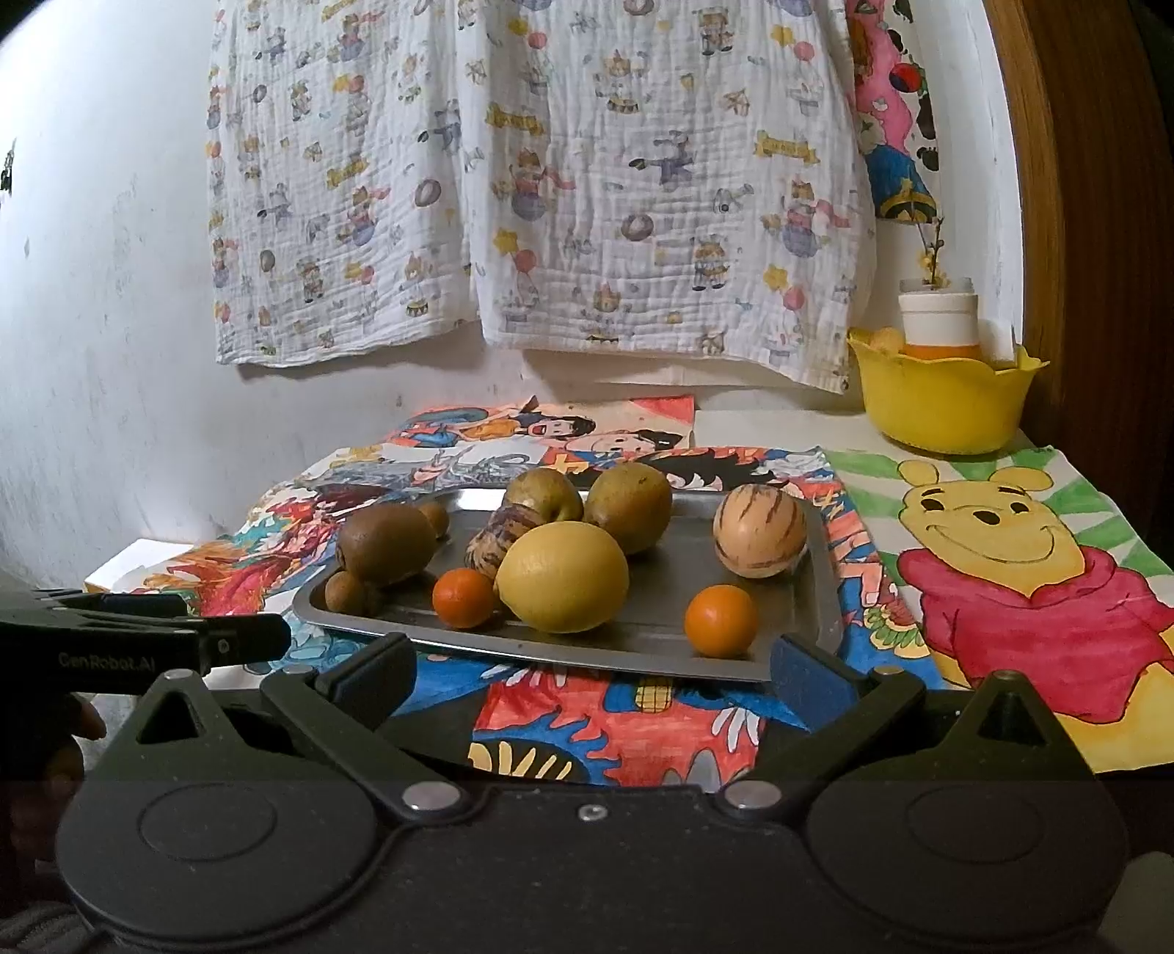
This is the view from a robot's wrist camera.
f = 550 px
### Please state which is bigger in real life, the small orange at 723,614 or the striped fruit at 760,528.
the striped fruit

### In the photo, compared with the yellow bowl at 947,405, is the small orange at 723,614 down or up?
down

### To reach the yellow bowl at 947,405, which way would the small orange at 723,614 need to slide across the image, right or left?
right

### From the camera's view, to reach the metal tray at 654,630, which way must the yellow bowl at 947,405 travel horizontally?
left

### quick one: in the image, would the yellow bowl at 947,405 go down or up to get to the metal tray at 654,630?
down

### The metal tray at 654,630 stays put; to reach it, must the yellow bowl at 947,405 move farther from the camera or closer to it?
closer

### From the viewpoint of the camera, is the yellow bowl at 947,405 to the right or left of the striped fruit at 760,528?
right

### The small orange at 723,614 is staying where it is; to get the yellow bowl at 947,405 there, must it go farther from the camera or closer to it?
closer

